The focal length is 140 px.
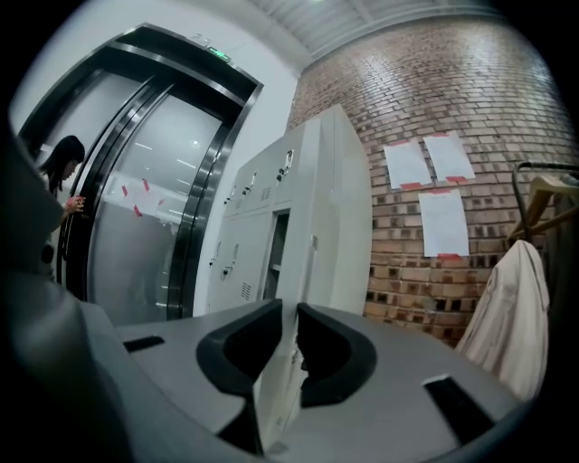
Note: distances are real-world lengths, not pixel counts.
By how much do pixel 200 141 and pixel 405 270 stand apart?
71.49 inches

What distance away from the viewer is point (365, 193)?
57.3 centimetres

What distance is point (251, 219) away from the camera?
2.164ft

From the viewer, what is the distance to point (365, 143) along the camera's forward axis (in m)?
0.79

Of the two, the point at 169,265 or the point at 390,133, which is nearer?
the point at 390,133

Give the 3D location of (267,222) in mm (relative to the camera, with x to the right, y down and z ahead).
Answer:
(-90, -26, 553)

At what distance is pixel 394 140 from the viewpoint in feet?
2.09

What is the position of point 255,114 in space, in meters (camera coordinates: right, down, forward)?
(-0.396, -1.348, 1.294)

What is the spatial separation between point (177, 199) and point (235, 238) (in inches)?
27.87

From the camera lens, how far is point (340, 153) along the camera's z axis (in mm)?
393

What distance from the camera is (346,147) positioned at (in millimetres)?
441

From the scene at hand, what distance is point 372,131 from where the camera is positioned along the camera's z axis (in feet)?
2.51

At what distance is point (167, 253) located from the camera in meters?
0.84

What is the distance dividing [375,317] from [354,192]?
0.59m

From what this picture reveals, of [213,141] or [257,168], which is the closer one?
[257,168]

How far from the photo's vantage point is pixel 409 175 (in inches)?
21.94

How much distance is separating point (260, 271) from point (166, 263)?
0.91m

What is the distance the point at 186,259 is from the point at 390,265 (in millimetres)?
1293

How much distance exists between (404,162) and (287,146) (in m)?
0.66

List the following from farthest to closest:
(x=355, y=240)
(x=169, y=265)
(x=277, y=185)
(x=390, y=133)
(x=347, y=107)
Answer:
(x=347, y=107) → (x=169, y=265) → (x=390, y=133) → (x=277, y=185) → (x=355, y=240)

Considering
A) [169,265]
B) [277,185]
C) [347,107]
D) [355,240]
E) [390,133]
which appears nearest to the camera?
[355,240]

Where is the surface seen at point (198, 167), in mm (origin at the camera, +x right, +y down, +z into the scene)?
(-824, -559, 1042)
